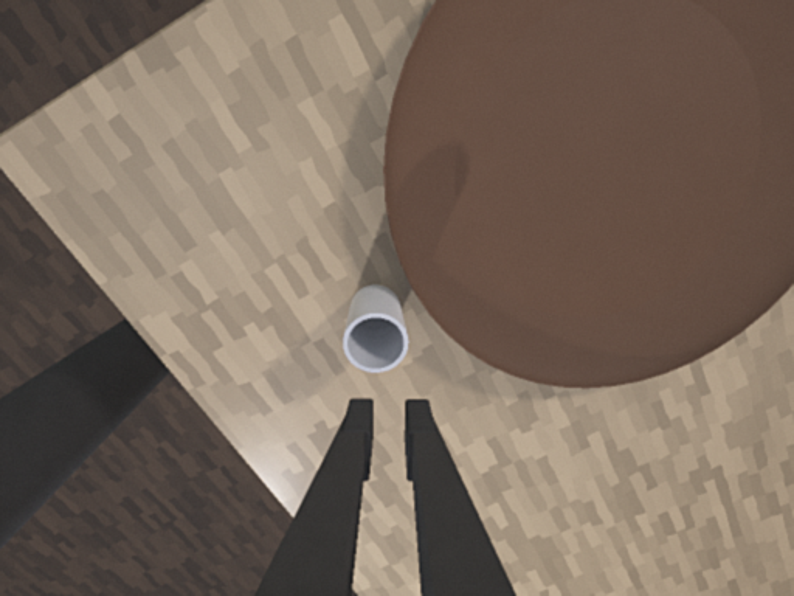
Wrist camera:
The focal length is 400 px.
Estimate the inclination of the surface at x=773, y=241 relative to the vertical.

approximately 66°

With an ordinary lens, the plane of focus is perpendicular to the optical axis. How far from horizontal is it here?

approximately 19°

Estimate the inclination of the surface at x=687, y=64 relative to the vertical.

approximately 90°

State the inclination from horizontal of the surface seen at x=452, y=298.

approximately 25°

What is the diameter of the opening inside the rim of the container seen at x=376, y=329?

approximately 0.029 meters

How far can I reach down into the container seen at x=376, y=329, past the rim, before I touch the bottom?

approximately 0.049 meters

